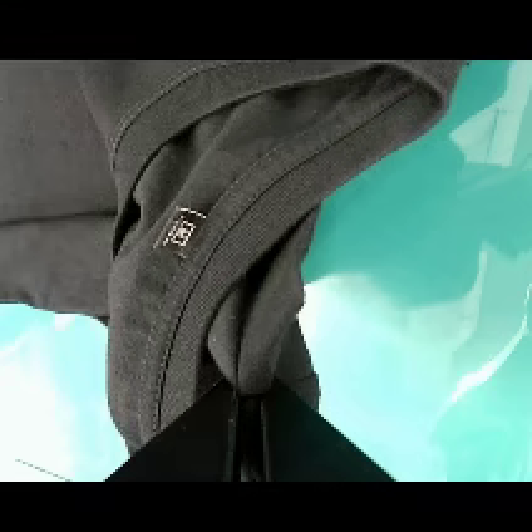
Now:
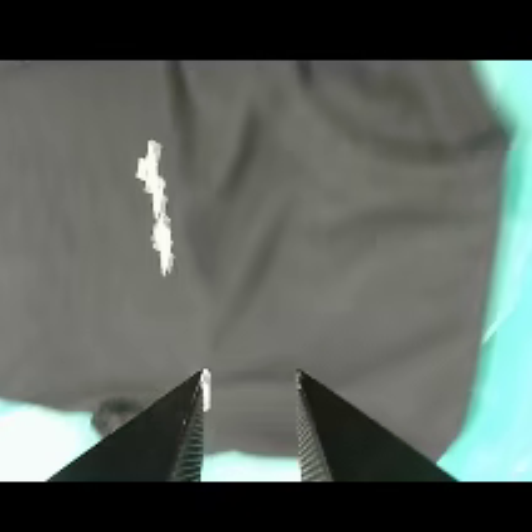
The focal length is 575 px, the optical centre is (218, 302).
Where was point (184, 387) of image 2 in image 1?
on the gripper
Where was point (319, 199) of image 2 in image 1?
out of view
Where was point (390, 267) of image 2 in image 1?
out of view
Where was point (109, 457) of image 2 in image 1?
on the gripper
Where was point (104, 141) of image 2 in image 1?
out of view
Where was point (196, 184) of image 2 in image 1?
out of view
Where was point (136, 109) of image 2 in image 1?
out of view
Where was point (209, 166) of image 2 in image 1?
out of view
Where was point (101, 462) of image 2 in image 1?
on the gripper
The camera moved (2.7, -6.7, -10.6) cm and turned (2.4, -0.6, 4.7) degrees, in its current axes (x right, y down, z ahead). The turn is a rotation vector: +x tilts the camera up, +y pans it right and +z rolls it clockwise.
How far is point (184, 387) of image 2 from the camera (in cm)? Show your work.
Match in image 1: it moves with the camera, so can't triangulate
Depth by eye: about 15.4 cm
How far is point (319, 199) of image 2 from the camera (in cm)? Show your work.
Match in image 1: out of view, so can't triangulate
Depth by eye: about 32.8 cm
